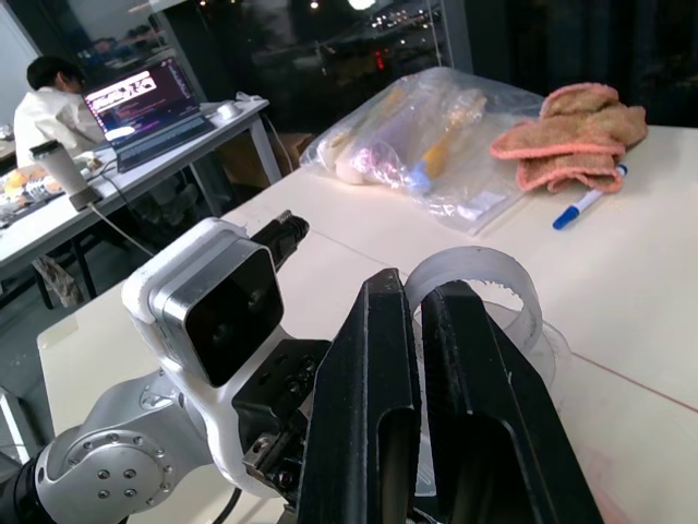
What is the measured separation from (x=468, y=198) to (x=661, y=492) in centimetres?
36.9

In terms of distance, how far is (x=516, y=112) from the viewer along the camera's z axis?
2.070 ft

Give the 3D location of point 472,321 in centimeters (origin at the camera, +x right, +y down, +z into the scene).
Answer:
(2.2, 1.0, 7.3)

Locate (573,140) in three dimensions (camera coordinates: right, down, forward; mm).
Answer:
(270, -142, 505)

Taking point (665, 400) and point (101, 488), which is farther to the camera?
point (665, 400)

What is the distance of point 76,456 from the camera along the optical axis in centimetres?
20.4

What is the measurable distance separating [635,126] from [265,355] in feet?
1.832

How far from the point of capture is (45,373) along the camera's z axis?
21.98 inches

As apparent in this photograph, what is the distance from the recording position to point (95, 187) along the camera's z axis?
53.45 inches

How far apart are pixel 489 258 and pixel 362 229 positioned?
0.489 m

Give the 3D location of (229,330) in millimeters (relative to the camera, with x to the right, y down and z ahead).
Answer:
(-39, 23, 145)

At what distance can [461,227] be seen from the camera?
517 millimetres

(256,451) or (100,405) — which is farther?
(100,405)

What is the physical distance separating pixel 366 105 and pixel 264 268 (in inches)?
26.92

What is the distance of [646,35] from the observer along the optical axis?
0.904 meters

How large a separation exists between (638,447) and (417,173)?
40.3 centimetres

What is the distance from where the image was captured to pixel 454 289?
0.272ft

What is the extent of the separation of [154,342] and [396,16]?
1.183 m

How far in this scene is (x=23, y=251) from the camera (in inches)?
44.41

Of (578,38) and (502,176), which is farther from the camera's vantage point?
(578,38)

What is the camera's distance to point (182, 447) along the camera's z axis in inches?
8.34

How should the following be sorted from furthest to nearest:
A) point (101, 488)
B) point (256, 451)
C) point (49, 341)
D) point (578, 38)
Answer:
point (578, 38) > point (49, 341) > point (101, 488) > point (256, 451)

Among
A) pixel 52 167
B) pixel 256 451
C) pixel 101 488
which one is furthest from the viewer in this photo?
pixel 52 167
